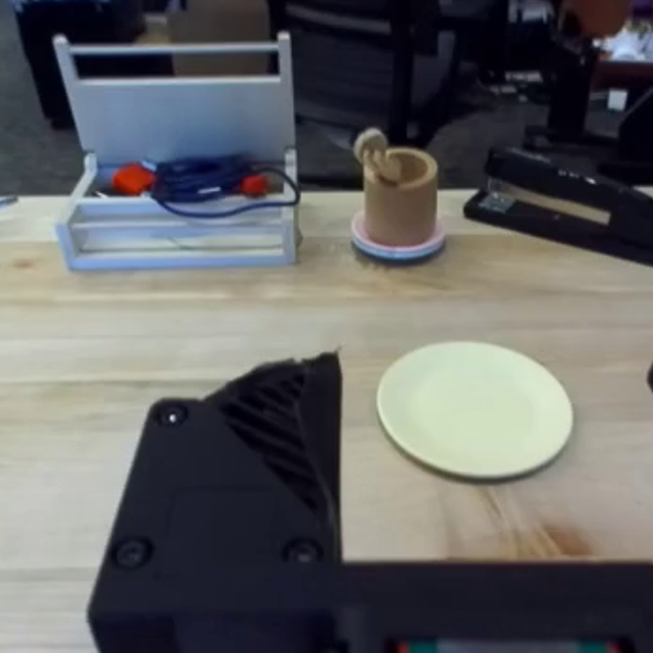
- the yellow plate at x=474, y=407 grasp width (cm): 11.4
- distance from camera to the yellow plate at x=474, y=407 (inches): 16.3
